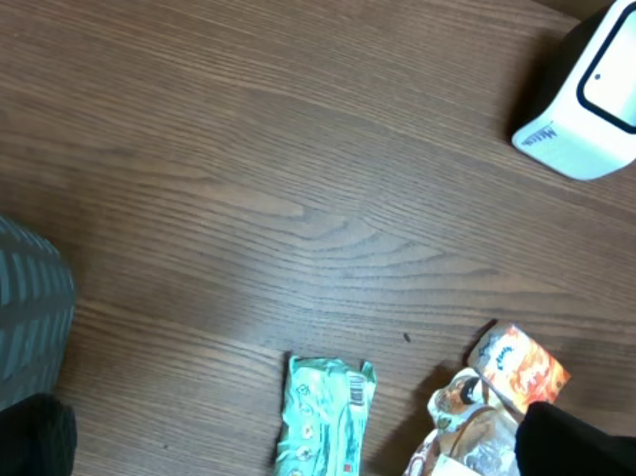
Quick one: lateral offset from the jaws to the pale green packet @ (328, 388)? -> 3.0 centimetres to the right
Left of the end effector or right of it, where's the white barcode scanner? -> right
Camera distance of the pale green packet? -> around 36.9 centimetres
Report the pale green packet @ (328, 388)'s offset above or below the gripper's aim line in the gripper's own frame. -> 18.2 centimetres down
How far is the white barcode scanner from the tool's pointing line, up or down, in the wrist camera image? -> 5.6 centimetres up
